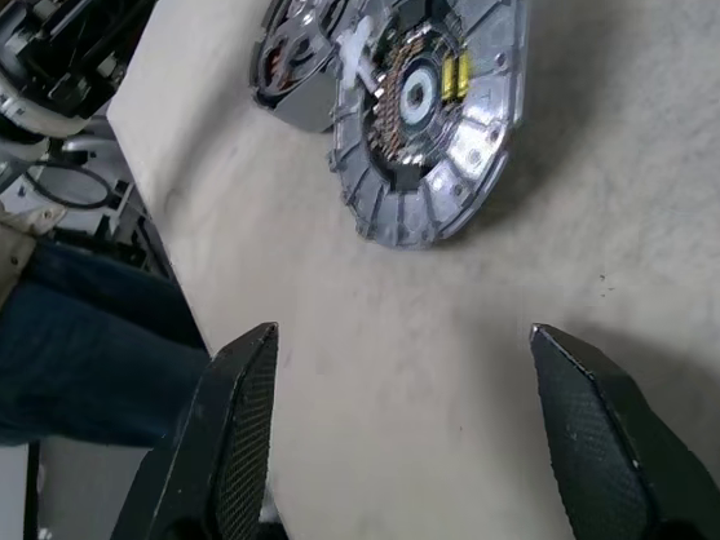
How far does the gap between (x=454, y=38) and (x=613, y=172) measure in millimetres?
50

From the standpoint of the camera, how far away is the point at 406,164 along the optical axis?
0.139 meters

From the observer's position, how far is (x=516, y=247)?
0.128m

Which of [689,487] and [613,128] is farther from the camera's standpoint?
[613,128]

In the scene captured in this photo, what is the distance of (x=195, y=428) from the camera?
0.072 meters

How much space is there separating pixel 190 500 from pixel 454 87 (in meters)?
0.106

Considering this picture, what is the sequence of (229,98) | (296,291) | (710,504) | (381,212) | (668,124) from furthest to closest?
(229,98) > (296,291) > (381,212) > (668,124) > (710,504)

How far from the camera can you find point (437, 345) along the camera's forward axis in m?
0.141

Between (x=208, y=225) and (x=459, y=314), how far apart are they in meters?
0.188

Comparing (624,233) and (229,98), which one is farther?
(229,98)

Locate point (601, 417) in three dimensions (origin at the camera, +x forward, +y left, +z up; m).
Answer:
(0.074, -0.035, -0.021)

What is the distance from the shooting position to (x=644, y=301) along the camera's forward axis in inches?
4.07

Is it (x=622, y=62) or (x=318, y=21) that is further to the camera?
(x=318, y=21)

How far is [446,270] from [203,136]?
23.8 centimetres

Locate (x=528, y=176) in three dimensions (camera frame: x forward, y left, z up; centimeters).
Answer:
(13.0, -4.3, 2.4)

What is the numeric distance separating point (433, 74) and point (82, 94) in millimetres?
192

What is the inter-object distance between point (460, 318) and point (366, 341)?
38mm

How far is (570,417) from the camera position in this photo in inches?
3.34

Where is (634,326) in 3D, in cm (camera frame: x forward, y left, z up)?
(10.4, -5.5, -1.1)

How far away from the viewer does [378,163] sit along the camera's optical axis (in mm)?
150

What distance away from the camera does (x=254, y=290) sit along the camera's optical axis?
227mm

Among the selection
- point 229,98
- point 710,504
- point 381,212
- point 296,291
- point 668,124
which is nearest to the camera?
point 710,504

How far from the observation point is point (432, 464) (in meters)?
0.133
